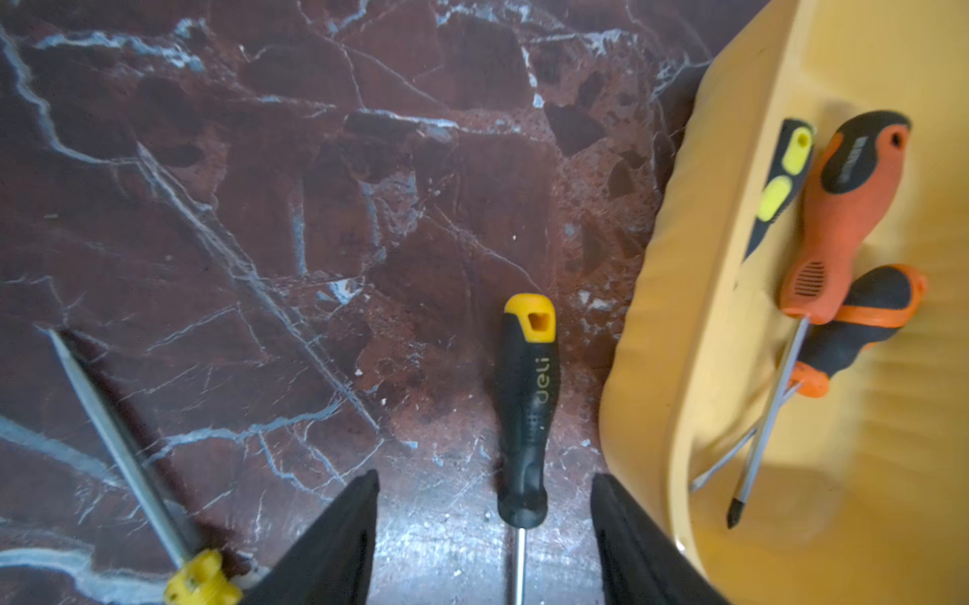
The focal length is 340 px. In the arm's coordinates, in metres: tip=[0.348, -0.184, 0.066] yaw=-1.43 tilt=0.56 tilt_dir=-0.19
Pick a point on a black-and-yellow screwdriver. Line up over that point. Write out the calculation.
Black-and-yellow screwdriver: pixel (526, 404)
Going straight down, the gripper lands at: (458, 431)
Error right in the picture: about 0.022 m
Error up in the picture: about 0.015 m
Picture right, in the arm's axes = (cos(yaw), sin(yaw)) = (cos(-1.43), sin(-1.43)) = (0.140, -0.990)
Picture up, in the arm's axes = (-sin(yaw), cos(yaw)) = (0.990, 0.140)
Move = error right * picture right + error up * picture up = 0.022 * (0.140, -0.990) + 0.015 * (0.990, 0.140) = (0.018, -0.020) m
New position = tip + move = (0.348, -0.184) + (0.018, -0.020) = (0.366, -0.204) m
Length of the move = sqrt(0.018^2 + (-0.020)^2) = 0.027 m
Lined up before the move (within 0.02 m)? 0.027 >= 0.02, so no
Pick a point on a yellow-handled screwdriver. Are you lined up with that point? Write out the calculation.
Yellow-handled screwdriver: pixel (202, 578)
Going straight down, the gripper lands at: (458, 431)
Error right in the picture: about -0.092 m
Error up in the picture: about -0.039 m
Picture right, in the arm's axes = (cos(yaw), sin(yaw)) = (cos(-1.43), sin(-1.43)) = (0.140, -0.990)
Picture up, in the arm's axes = (-sin(yaw), cos(yaw)) = (0.990, 0.140)
Move = error right * picture right + error up * picture up = -0.092 * (0.140, -0.990) + (-0.039) * (0.990, 0.140) = (-0.051, 0.086) m
New position = tip + move = (0.348, -0.184) + (-0.051, 0.086) = (0.297, -0.098) m
Length of the move = sqrt((-0.051)^2 + 0.086^2) = 0.100 m
Lined up (within 0.02 m)? 0.100 >= 0.02, so no
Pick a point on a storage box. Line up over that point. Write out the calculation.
Storage box: pixel (682, 315)
Going straight down, the gripper lands at: (458, 431)
Error right in the picture: about 0.067 m
Error up in the picture: about 0.046 m
Picture right, in the arm's axes = (cos(yaw), sin(yaw)) = (cos(-1.43), sin(-1.43)) = (0.140, -0.990)
Picture up, in the arm's axes = (-sin(yaw), cos(yaw)) = (0.990, 0.140)
Move = error right * picture right + error up * picture up = 0.067 * (0.140, -0.990) + 0.046 * (0.990, 0.140) = (0.055, -0.060) m
New position = tip + move = (0.348, -0.184) + (0.055, -0.060) = (0.403, -0.244) m
Length of the move = sqrt(0.055^2 + (-0.060)^2) = 0.081 m
Lined up before the move (within 0.02 m)? 0.081 >= 0.02, so no
